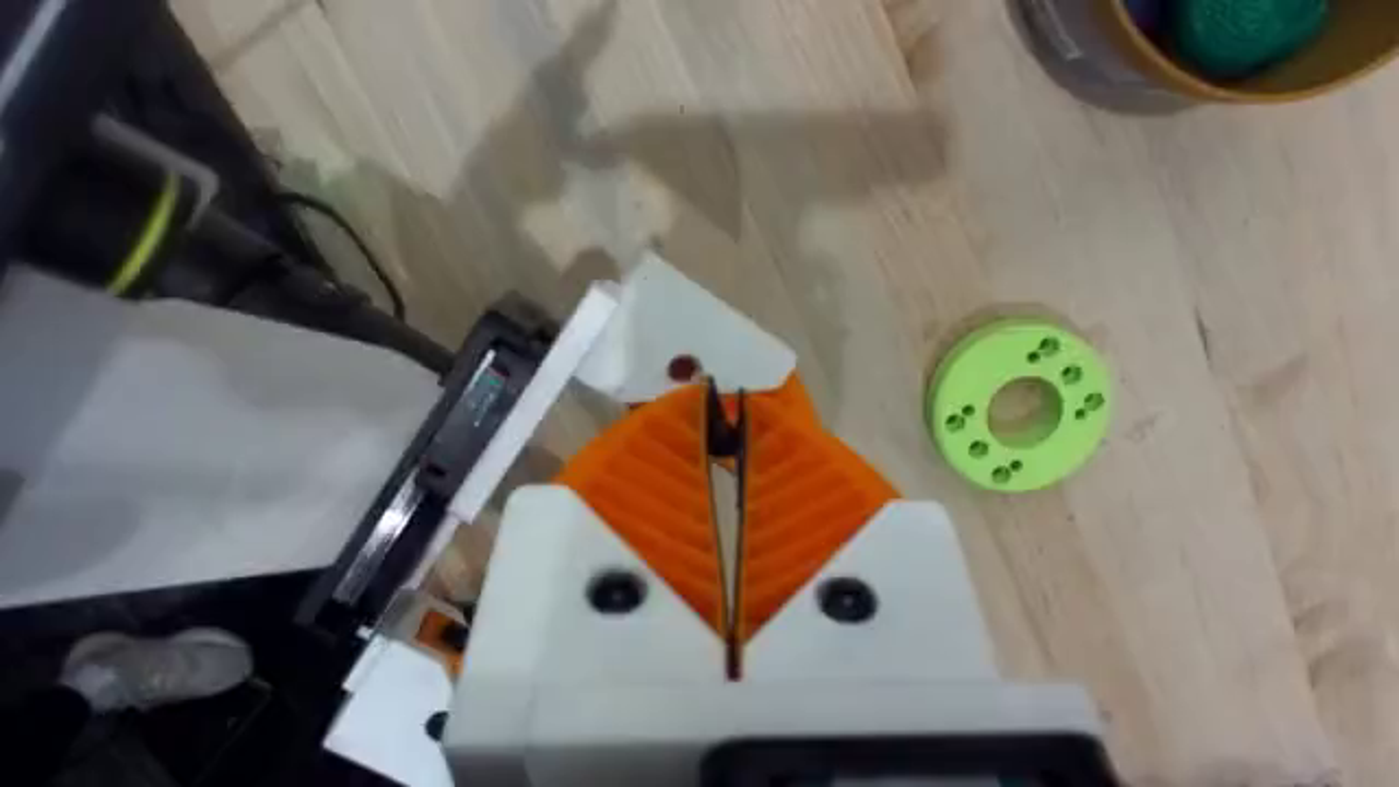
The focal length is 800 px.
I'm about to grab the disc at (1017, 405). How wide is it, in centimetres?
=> About 9 cm.
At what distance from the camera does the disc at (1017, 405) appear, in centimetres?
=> About 41 cm.
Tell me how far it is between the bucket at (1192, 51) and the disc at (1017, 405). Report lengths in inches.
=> About 7 in.
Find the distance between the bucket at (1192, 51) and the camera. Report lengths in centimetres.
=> About 32 cm.
